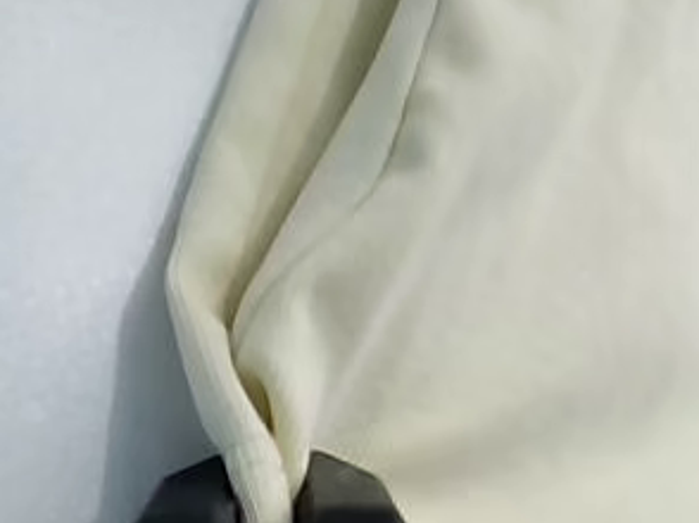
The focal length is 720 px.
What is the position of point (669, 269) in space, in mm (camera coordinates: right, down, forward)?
(58, 2, 141)

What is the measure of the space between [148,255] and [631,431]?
0.08 m

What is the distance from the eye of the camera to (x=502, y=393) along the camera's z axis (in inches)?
4.26

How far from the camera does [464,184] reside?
0.371 feet

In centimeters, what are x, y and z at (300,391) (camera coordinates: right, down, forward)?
(-0.6, 1.6, 8.8)

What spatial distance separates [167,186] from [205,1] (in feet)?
0.09

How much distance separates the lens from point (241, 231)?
3.72 inches

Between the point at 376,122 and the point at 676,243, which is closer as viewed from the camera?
the point at 376,122

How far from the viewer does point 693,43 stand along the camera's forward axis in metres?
0.16

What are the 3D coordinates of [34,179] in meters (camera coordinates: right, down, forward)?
(-0.038, -0.010, 0.088)

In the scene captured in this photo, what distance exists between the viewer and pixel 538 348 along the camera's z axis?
0.12 m

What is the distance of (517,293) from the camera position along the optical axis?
0.12m

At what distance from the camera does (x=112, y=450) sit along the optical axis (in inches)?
3.33

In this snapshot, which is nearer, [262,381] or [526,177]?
[262,381]

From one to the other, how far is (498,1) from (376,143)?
32 mm

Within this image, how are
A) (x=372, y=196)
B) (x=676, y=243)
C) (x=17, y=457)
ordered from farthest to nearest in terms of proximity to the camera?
(x=676, y=243) → (x=372, y=196) → (x=17, y=457)

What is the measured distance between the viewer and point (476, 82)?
0.12 m

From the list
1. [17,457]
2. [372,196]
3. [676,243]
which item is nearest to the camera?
[17,457]

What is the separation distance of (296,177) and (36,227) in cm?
3.5

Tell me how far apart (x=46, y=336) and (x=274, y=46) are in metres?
0.05

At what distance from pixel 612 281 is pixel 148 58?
83mm

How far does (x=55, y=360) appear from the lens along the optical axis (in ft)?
0.27

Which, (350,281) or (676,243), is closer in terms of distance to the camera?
(350,281)
